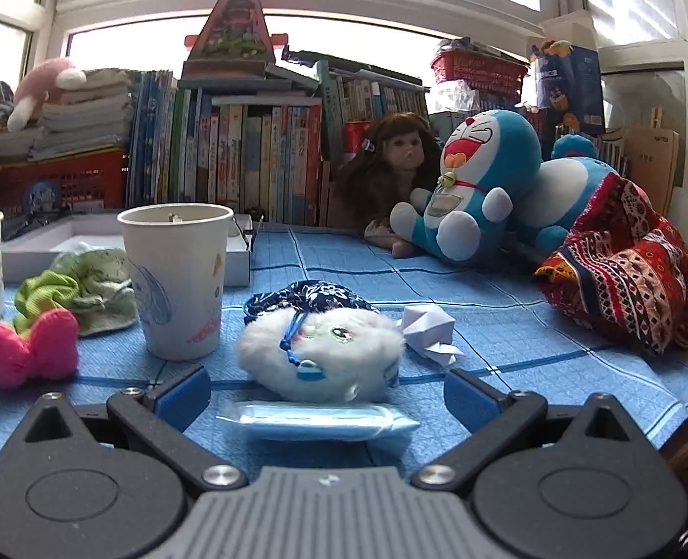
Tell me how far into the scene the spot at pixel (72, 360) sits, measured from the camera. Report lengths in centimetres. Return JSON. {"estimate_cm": 16.8}
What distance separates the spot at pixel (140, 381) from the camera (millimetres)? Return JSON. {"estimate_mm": 186}
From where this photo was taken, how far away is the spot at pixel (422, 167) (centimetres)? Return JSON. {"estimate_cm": 58.7}
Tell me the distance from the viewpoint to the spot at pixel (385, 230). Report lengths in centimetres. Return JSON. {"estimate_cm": 56.3}
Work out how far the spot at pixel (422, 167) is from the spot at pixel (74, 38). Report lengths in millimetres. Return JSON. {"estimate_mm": 973}
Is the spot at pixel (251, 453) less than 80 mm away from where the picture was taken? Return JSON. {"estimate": false}
